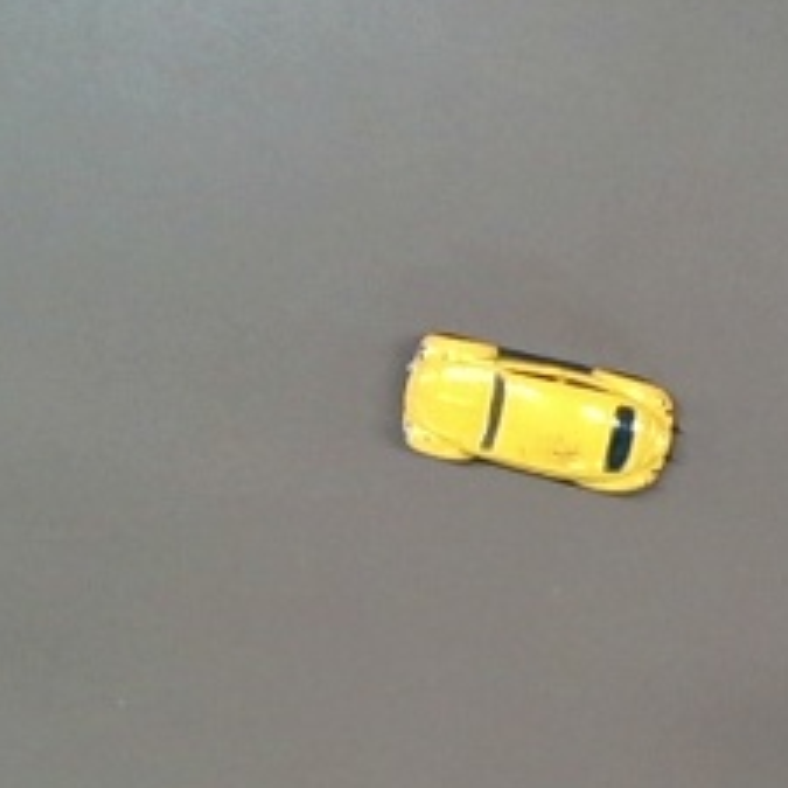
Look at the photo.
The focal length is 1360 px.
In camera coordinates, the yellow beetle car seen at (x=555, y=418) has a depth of 52.0 cm.
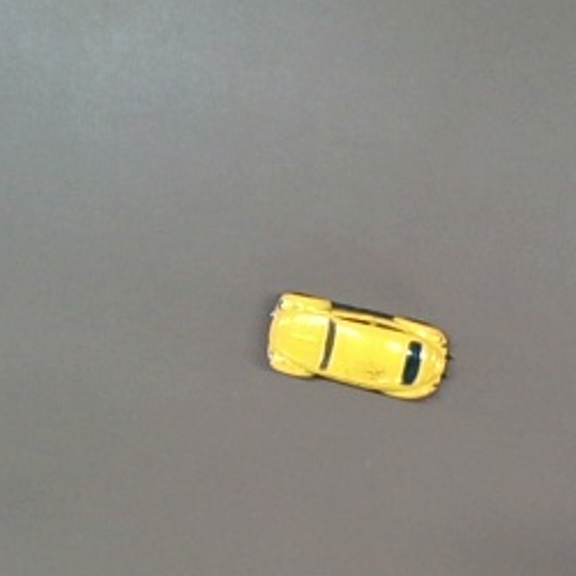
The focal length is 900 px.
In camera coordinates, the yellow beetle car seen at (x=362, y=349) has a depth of 51.5 cm.
